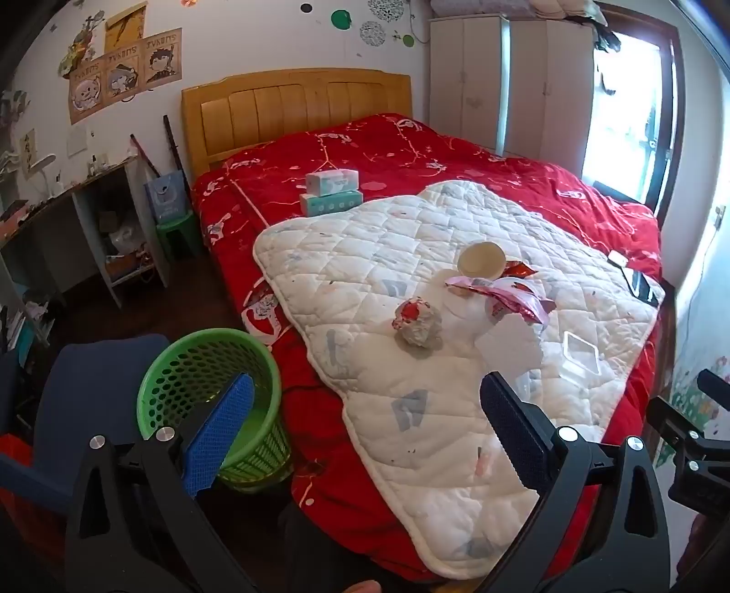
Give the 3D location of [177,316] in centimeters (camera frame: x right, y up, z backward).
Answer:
(-92.0, -10.7, -114.2)

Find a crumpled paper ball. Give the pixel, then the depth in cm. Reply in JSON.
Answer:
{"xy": [418, 323], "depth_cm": 30.6}

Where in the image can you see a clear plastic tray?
(581,354)

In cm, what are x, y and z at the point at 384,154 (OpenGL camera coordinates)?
(9.8, 78.0, -142.9)

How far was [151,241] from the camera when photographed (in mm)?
1191

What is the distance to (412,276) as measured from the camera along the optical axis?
458 mm

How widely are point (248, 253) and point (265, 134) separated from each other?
130.6 cm

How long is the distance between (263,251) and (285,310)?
22.3cm

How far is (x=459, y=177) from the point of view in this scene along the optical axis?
1063mm

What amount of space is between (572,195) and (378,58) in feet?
6.049

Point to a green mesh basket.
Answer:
(205, 379)

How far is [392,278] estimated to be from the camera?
0.441 meters

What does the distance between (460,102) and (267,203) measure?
2053mm

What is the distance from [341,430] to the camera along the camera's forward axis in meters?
0.296

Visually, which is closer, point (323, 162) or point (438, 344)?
point (438, 344)

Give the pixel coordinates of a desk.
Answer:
(69, 228)

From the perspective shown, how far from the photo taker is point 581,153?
1319 millimetres

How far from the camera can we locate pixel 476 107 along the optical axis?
5.917ft

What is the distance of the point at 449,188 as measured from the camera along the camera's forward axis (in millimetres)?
824

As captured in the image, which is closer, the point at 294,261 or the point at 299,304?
the point at 299,304

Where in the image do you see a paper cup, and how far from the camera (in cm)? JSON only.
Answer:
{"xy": [482, 259], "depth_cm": 40.7}

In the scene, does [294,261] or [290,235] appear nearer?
[294,261]
